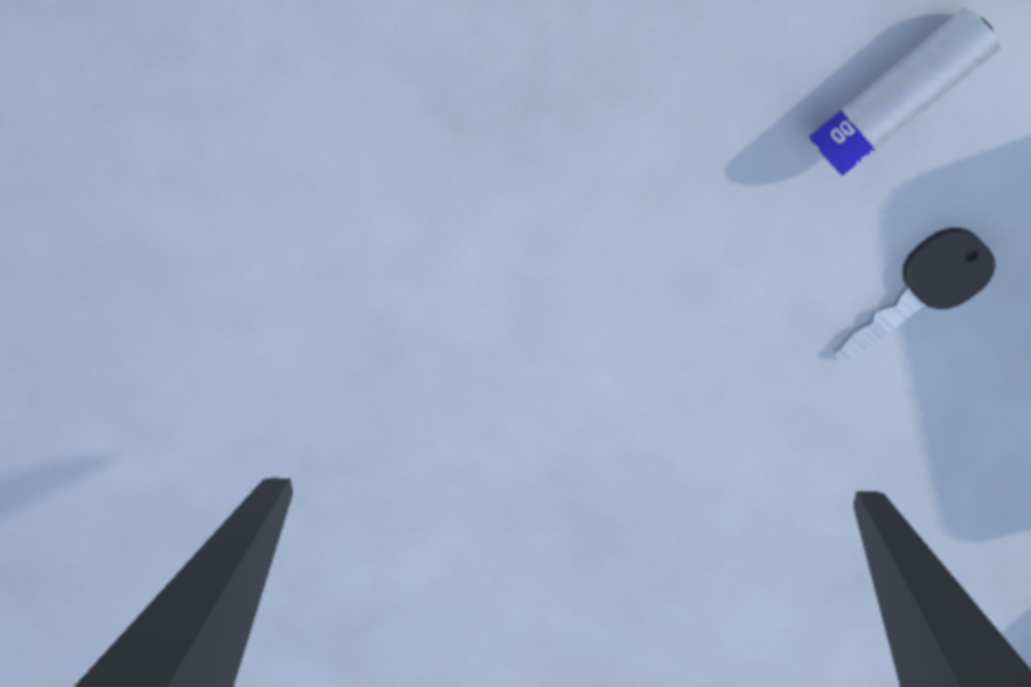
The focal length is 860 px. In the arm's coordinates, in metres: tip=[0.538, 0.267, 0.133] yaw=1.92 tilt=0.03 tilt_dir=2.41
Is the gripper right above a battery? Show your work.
Battery: at (905, 90)
Going straight down, the gripper lands at: (568, 228)
Offset right in the image: about 0.085 m
Offset up in the image: about 0.048 m
Image right, in the arm's axes = (cos(yaw), sin(yaw)) = (cos(1.92), sin(1.92)) = (-0.342, 0.940)
Image up, in the arm's axes = (-sin(yaw), cos(yaw)) = (-0.940, -0.342)
Move = offset right * image right + offset up * image up = 0.085 * (-0.342, 0.940) + 0.048 * (-0.940, -0.342) = (-0.074, 0.063) m
Goal = tip + move = (0.538, 0.267) + (-0.074, 0.063) = (0.464, 0.330) m
Distance to move = sqrt((-0.074)^2 + 0.063^2) = 0.097 m
Lined up (within 0.02 m)? 0.097 >= 0.02, so no
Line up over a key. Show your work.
Key: at (929, 284)
Going straight down, the gripper lands at: (568, 228)
Offset right in the image: about 0.108 m
Offset up in the image: about -0.016 m
Image right, in the arm's axes = (cos(yaw), sin(yaw)) = (cos(1.92), sin(1.92)) = (-0.342, 0.940)
Image up, in the arm's axes = (-sin(yaw), cos(yaw)) = (-0.940, -0.342)
Move = offset right * image right + offset up * image up = 0.108 * (-0.342, 0.940) + (-0.016) * (-0.940, -0.342) = (-0.022, 0.107) m
Goal = tip + move = (0.538, 0.267) + (-0.022, 0.107) = (0.516, 0.374) m
Distance to move = sqrt((-0.022)^2 + 0.107^2) = 0.109 m
Lined up already (within 0.02 m)? 0.109 >= 0.02, so no
